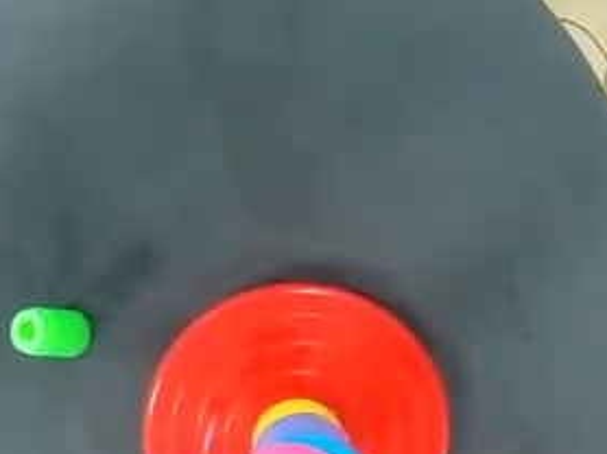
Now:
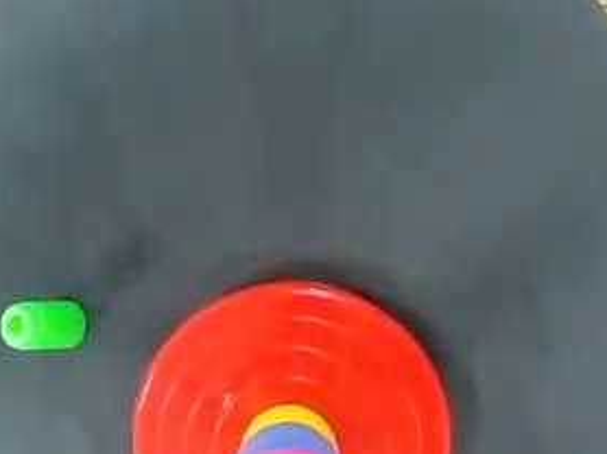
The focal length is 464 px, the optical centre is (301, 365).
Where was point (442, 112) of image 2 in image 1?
[422, 123]
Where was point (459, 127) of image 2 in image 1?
[439, 137]
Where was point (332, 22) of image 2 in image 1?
[318, 41]
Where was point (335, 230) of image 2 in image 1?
[328, 235]
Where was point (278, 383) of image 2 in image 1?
[282, 382]
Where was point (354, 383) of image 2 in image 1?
[356, 375]
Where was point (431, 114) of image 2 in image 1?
[412, 125]
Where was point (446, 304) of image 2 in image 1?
[435, 300]
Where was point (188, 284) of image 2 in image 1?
[191, 290]
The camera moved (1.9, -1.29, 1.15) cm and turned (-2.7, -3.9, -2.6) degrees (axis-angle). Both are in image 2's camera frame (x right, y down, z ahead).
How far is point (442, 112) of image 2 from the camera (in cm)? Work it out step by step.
Match in image 1: (422, 123)
Lens distortion: too large to triangulate
Depth by eye ≈ 23.3 cm
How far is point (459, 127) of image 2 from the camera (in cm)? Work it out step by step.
Match in image 1: (439, 137)
Lens distortion: too large to triangulate
Depth by eye ≈ 23.4 cm
